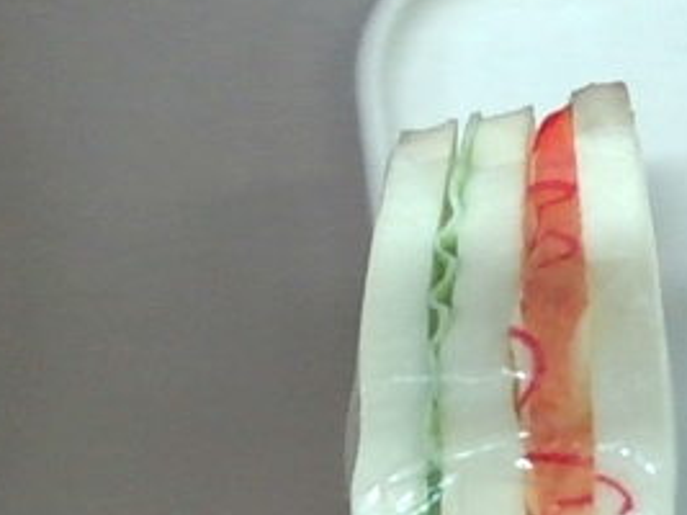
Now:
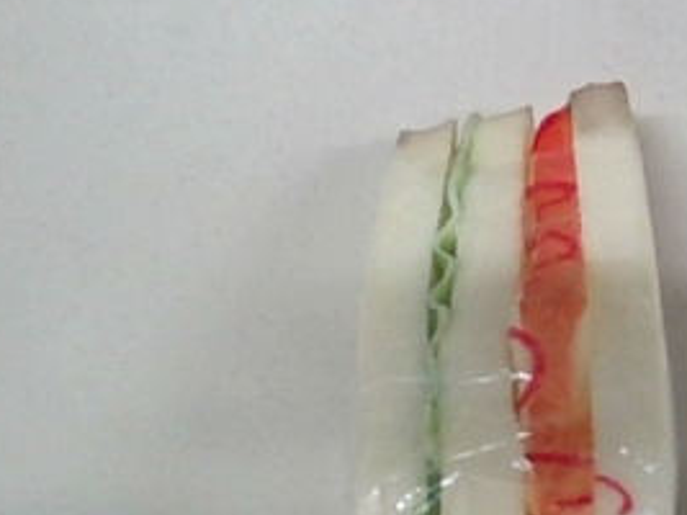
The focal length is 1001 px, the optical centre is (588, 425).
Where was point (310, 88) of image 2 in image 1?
out of view
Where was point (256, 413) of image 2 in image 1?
out of view
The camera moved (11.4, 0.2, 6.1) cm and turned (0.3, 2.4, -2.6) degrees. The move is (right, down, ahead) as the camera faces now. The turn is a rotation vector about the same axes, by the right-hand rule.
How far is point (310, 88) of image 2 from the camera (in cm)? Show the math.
Same point in image 1: out of view, so can't triangulate
Estimated depth: about 21.3 cm
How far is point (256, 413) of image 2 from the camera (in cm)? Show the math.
Same point in image 1: out of view, so can't triangulate
Estimated depth: about 23.3 cm
